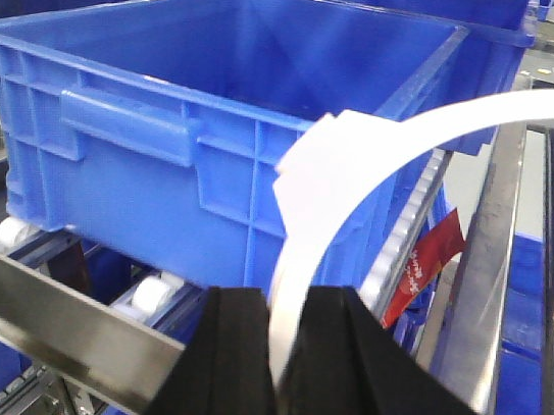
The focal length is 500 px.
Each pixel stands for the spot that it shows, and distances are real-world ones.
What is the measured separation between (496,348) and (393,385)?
1.099ft

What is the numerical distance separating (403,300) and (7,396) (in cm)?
73.7

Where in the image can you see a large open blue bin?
(219, 92)

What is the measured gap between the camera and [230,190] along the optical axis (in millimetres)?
340

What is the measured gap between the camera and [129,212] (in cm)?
39.8

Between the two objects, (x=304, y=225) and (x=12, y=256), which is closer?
(x=304, y=225)

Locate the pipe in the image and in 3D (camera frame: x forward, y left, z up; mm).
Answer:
(413, 133), at (108, -29, 16)

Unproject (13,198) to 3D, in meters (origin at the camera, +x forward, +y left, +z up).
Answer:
(0.452, 0.234, 0.008)

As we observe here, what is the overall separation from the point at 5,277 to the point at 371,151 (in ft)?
1.201

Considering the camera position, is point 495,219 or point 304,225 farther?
point 495,219

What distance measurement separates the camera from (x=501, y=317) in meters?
0.397

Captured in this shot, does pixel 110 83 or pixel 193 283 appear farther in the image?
pixel 193 283

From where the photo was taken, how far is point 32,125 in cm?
39.7

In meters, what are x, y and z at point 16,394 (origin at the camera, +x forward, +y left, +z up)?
(0.923, 0.465, -0.334)

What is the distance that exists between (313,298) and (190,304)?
338mm

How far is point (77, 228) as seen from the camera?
1.442 ft

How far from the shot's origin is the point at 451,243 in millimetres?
995

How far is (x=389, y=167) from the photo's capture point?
0.352 feet

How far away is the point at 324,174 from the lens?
0.367ft
